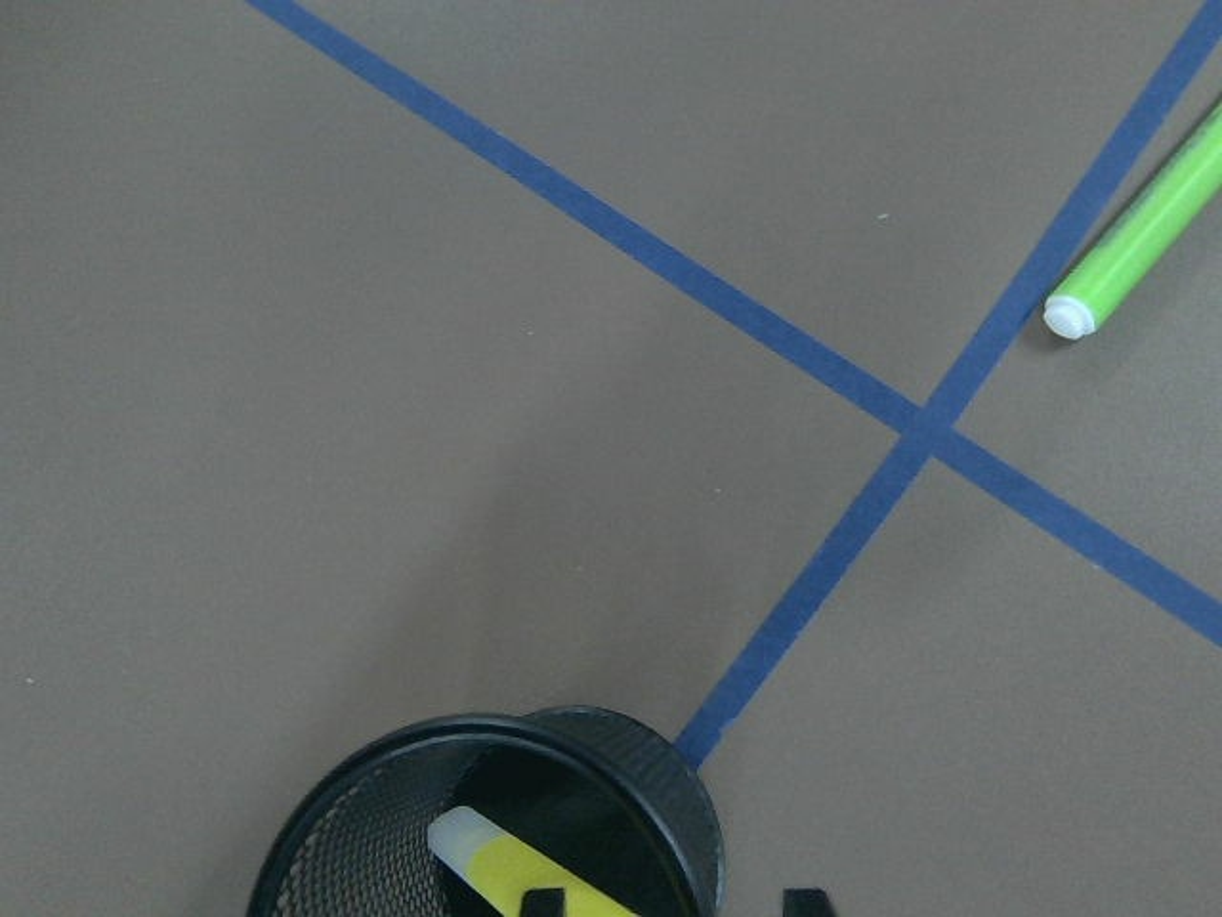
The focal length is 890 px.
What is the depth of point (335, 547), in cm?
28.2
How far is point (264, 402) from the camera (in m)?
0.297
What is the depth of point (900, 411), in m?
0.262
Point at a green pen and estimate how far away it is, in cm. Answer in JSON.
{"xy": [1186, 182], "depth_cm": 25.4}
